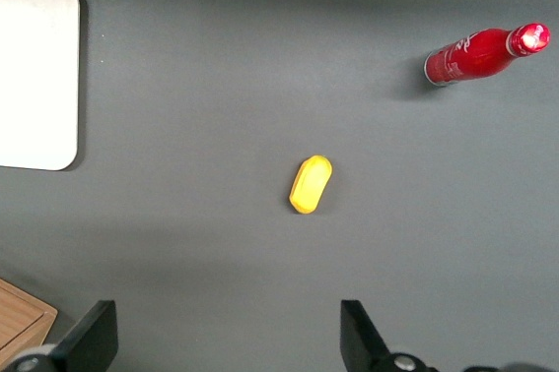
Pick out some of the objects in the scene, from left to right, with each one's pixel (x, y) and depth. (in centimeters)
- yellow block: [313, 176], 50.5 cm
- red bottle: [487, 52], 39.3 cm

